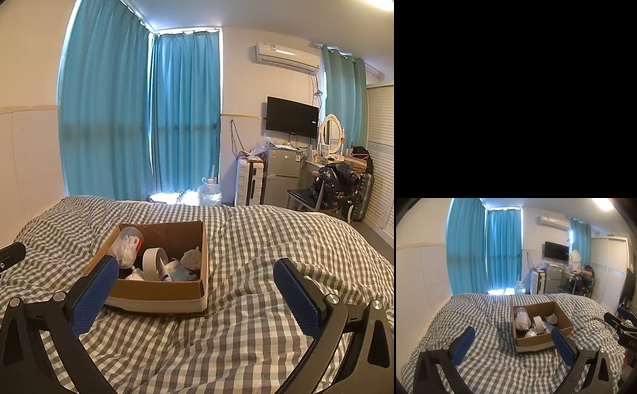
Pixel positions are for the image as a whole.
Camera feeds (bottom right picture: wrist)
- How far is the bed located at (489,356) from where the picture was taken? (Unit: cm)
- 25.8cm or so.
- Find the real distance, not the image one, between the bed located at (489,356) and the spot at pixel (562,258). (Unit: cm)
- Close to 268.2cm.
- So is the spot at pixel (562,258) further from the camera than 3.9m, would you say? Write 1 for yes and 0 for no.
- 0
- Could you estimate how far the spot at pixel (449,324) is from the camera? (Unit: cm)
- About 33.2cm.
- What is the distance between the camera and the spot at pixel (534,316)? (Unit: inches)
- 18.1in.
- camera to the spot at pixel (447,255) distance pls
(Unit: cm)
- Roughly 74.5cm from the viewpoint.
